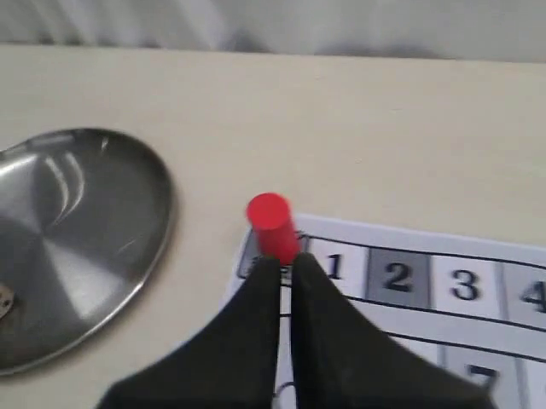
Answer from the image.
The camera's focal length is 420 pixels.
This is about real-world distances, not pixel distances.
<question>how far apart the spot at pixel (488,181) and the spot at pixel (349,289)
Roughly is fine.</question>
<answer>I get 16 centimeters.</answer>
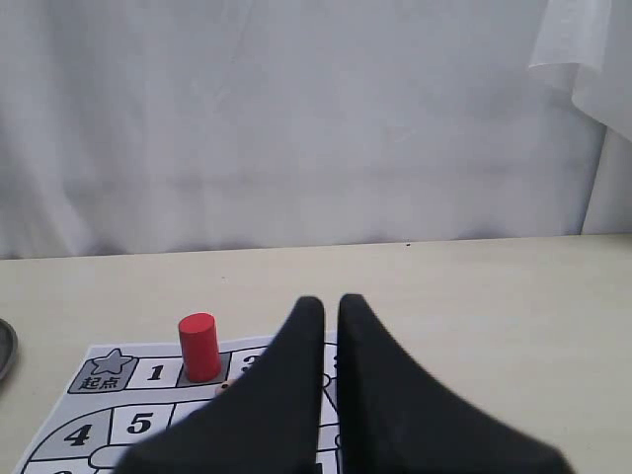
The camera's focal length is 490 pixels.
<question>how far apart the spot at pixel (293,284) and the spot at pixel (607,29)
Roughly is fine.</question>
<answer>I get 51 centimeters.</answer>
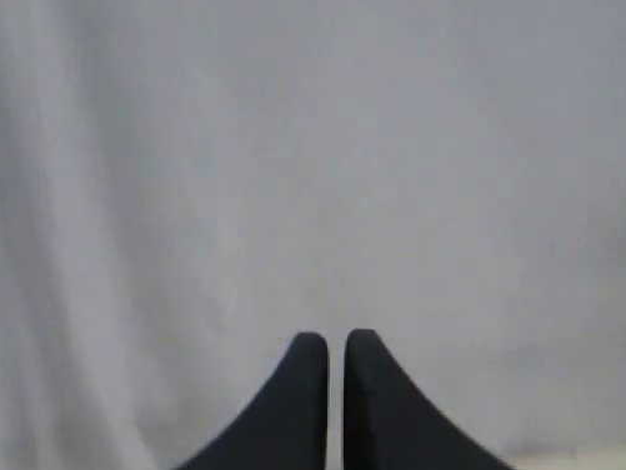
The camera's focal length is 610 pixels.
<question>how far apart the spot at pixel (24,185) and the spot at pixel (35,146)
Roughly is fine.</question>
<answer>I get 4 centimeters.</answer>
